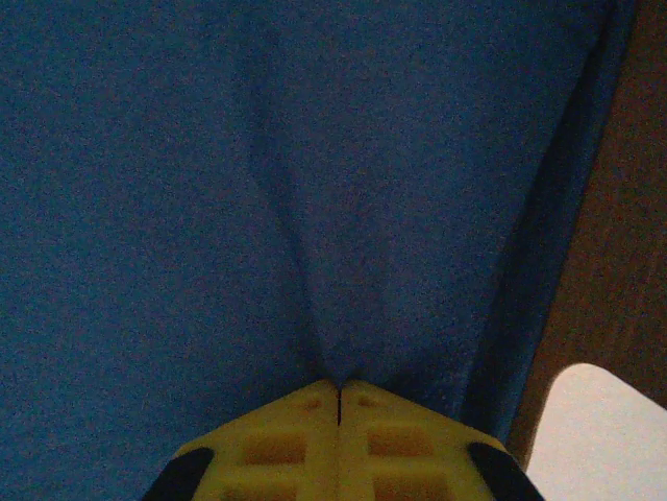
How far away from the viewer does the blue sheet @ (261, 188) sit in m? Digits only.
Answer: 0.088
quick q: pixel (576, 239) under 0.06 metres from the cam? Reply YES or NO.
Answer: NO
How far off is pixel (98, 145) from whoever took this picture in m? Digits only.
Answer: 0.085
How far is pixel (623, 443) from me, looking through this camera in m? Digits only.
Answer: 0.104
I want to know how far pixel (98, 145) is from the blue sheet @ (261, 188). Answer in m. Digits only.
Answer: 0.035
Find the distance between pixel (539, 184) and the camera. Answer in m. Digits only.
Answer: 0.089
